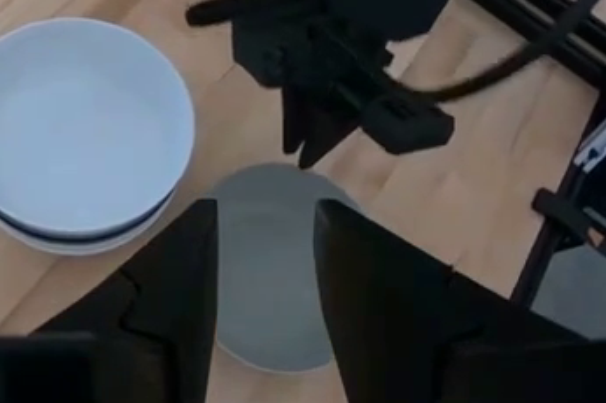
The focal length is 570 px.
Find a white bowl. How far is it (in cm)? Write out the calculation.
Pixel: (70, 100)
Opposite edges: (23, 224), (121, 28)
Span in the image = √((121 − 23)² + (224 − 28)²) = 219 px
Physical span ≈ 15.2 cm
Distance from the camera = focal length × physical span ÷ span in the image = 570 × 15.2 ÷ 219 = 39.6 cm
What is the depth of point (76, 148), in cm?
39.8
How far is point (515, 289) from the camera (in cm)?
53.7
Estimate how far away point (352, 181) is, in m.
0.54
